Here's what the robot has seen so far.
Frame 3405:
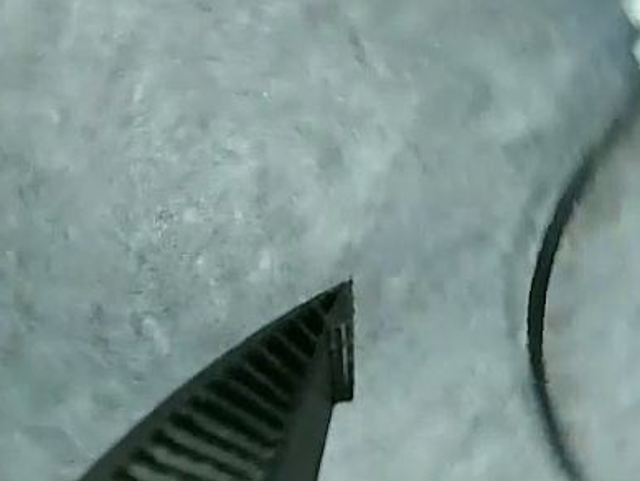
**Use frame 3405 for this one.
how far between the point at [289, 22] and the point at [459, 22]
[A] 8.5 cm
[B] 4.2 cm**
[B] 4.2 cm

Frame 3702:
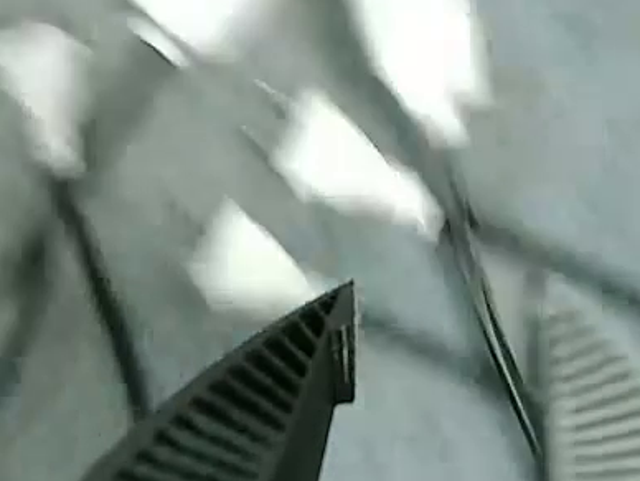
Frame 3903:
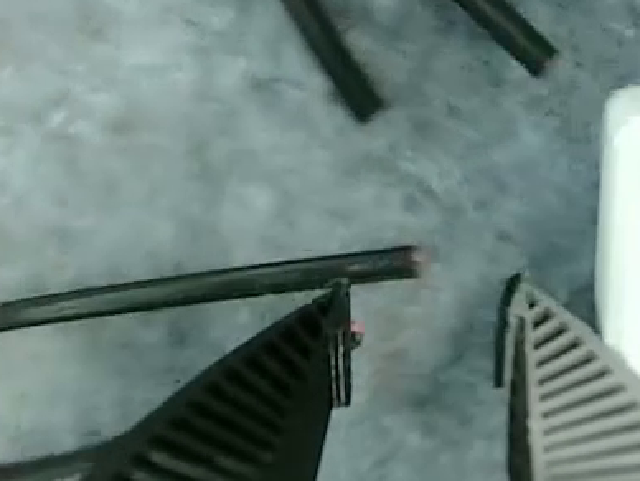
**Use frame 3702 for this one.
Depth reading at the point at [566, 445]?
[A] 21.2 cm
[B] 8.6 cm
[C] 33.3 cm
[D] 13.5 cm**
[B] 8.6 cm

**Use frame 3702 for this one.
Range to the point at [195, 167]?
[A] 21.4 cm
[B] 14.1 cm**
[A] 21.4 cm

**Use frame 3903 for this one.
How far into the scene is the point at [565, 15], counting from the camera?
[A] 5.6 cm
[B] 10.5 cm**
[B] 10.5 cm

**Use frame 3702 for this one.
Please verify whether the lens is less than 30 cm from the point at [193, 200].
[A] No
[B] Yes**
[B] Yes

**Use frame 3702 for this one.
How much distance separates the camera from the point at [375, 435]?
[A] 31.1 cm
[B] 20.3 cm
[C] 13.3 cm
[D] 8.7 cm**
[B] 20.3 cm

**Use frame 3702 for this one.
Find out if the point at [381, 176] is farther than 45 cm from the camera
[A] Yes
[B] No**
[B] No

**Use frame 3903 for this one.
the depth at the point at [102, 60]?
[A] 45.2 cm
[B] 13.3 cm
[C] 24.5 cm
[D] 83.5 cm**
[B] 13.3 cm

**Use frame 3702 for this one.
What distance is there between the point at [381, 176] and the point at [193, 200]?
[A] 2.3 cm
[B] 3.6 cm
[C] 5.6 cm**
[C] 5.6 cm

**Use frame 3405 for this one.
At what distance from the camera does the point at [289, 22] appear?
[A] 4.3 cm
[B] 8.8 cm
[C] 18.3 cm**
[C] 18.3 cm

